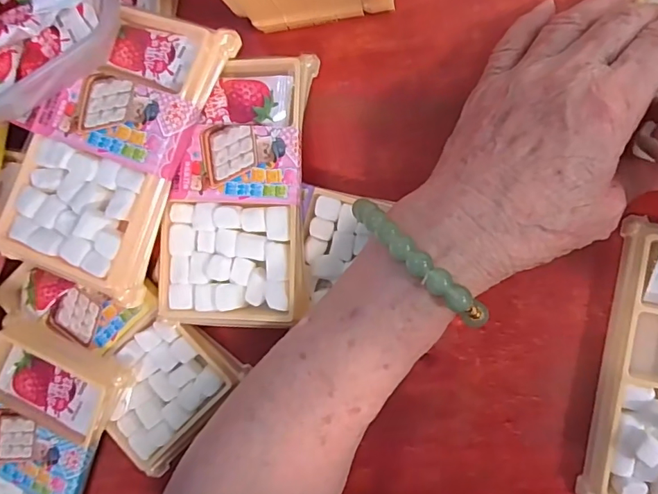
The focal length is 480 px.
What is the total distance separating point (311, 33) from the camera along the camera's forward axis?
0.833ft

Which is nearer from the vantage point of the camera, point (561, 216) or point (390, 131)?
point (561, 216)

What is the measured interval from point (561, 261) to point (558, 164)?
0.255 ft

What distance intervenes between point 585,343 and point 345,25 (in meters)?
0.205

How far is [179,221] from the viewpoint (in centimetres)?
24.6

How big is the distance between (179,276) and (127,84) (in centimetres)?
9.4

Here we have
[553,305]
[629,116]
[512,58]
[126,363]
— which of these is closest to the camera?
[629,116]

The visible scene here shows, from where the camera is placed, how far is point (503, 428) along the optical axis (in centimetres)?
24.3

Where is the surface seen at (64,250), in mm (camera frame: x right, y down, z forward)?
(-121, 1, 235)

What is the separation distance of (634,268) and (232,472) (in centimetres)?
20.0

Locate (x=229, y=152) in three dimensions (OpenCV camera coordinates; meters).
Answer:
(-0.047, -0.046, 0.236)

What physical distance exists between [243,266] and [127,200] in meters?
0.060

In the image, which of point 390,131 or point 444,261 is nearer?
point 444,261

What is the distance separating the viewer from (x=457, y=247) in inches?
7.04

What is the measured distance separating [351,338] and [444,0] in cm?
17.8

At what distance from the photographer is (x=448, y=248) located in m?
0.180

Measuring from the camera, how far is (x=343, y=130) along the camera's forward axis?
0.816 feet

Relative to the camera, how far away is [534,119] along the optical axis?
0.181 m

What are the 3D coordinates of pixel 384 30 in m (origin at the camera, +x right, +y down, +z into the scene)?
(0.029, -0.114, 0.246)

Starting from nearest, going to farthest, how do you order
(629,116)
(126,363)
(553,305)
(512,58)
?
(629,116)
(512,58)
(553,305)
(126,363)

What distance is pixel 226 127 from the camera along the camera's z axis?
9.33 inches

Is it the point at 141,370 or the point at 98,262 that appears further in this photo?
the point at 141,370

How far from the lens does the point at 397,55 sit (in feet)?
0.796
